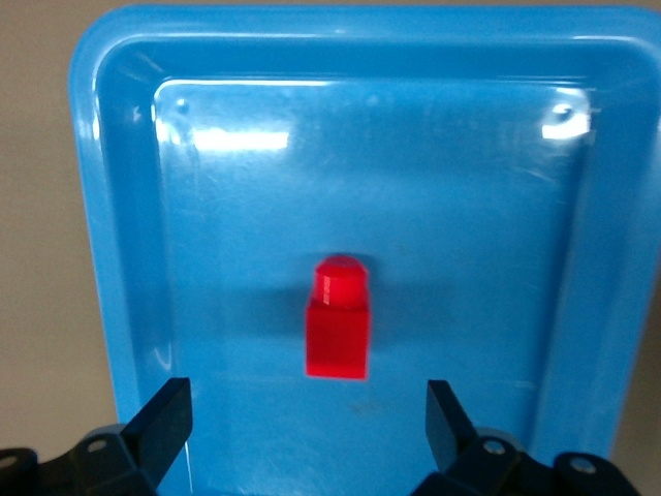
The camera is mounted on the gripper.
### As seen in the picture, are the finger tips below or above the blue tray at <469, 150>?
Below

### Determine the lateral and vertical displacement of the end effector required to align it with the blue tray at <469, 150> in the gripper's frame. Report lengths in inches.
Right: 3.0 in, up: 4.3 in

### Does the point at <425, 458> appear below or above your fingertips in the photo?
Below

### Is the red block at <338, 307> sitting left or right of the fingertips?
Right

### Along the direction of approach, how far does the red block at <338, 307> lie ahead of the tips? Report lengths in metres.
0.031 m

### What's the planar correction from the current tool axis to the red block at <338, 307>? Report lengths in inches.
Right: 0.5 in, up: 1.3 in

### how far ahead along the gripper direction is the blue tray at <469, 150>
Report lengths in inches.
1.6 in

